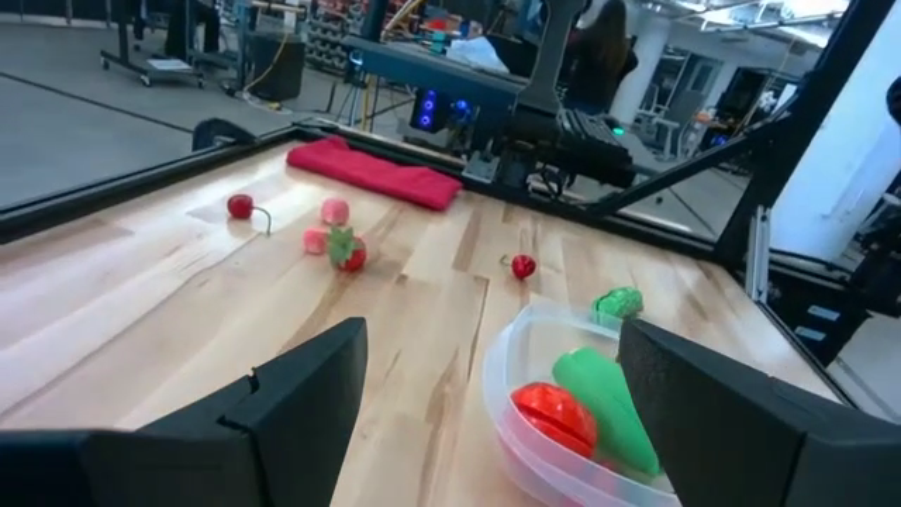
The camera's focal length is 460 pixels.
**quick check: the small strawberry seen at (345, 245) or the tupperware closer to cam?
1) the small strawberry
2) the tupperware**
2

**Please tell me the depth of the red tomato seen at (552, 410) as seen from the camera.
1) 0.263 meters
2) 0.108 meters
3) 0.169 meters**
1

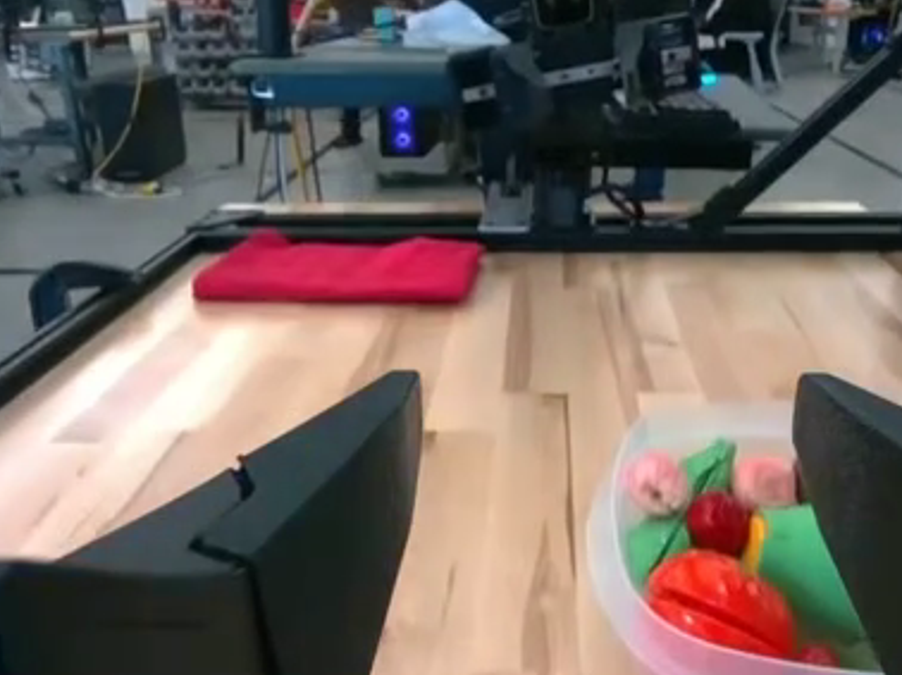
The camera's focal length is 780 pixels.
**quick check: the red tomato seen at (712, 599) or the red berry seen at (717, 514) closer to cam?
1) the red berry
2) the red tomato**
2

